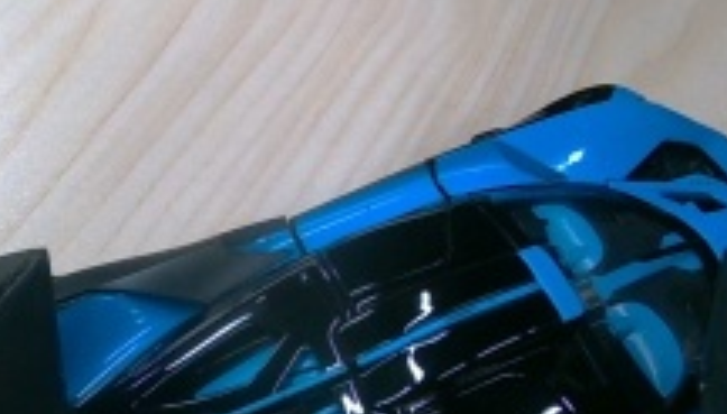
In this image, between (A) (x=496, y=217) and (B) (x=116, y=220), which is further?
(B) (x=116, y=220)

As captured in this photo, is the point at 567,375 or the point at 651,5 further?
the point at 651,5

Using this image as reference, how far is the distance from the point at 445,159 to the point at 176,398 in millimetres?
58

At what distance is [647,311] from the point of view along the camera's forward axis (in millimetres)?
103

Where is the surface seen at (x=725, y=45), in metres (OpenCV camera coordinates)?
(0.083, -0.037, 0.177)

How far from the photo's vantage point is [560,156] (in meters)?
0.122

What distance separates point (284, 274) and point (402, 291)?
0.017m

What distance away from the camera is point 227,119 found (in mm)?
156

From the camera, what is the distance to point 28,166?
0.479 feet

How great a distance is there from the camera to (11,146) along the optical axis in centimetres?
14.9

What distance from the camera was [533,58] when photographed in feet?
0.561

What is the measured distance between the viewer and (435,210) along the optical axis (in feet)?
0.364

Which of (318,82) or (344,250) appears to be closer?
(344,250)

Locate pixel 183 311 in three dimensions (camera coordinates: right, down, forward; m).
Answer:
(-0.025, 0.015, 0.100)

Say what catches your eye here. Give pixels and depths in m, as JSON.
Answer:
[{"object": "car", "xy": [388, 355], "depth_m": 0.094}]

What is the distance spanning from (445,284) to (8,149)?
0.329 ft

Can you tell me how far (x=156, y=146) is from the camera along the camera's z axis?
151 mm

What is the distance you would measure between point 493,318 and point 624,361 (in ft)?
0.063
